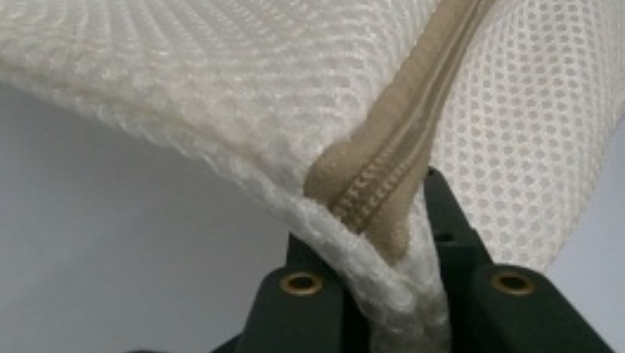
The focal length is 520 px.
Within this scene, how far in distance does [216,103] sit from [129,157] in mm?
64

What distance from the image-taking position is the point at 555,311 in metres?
0.062

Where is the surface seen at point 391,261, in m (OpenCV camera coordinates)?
(0.012, 0.013, 0.077)

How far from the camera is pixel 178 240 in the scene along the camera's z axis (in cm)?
13.2

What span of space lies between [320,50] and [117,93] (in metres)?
0.037

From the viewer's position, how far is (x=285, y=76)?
9.0cm

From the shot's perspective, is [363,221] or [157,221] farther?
[157,221]

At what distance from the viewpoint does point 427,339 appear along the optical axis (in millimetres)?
76

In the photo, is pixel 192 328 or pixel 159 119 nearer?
pixel 159 119

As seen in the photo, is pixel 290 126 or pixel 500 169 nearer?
pixel 290 126

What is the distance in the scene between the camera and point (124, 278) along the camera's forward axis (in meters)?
0.123

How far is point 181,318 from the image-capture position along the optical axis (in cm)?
12.3

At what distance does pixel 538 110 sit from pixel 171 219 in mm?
104

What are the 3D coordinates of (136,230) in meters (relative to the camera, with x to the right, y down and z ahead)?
(-0.044, 0.014, 0.129)

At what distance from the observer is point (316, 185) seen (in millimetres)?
80

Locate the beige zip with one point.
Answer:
(436, 76)

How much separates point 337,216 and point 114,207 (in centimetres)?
7.4

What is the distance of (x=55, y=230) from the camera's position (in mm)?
123
